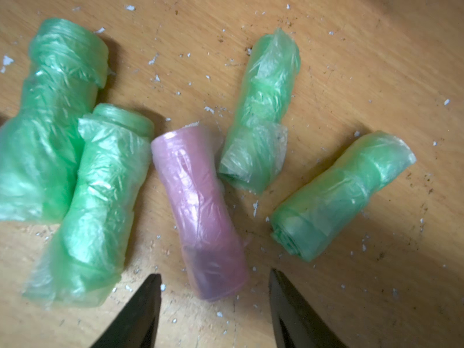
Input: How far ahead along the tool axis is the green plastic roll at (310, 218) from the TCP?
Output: Roughly 1.7 in.
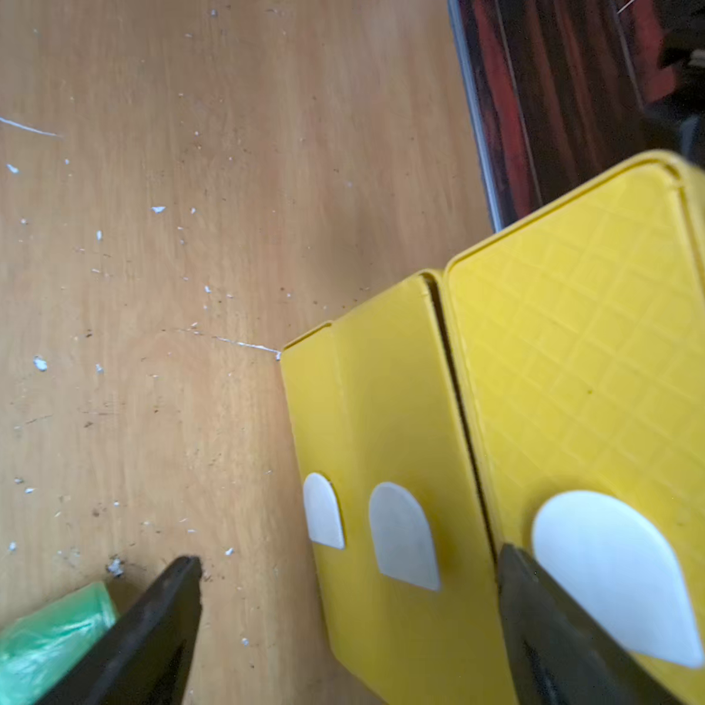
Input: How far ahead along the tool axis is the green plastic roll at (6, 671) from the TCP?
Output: Roughly 0.8 in.
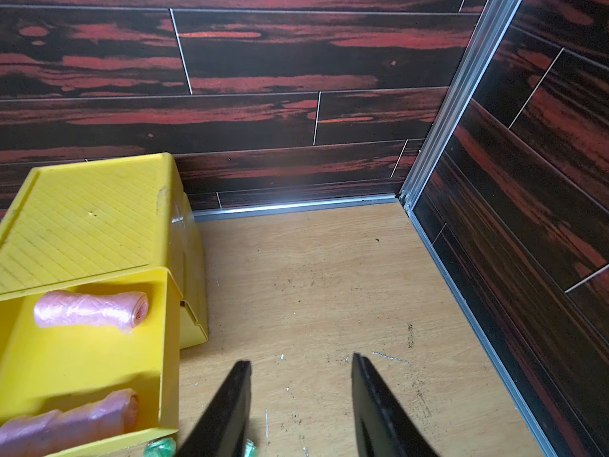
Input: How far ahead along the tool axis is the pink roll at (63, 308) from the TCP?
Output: Roughly 5.7 in.
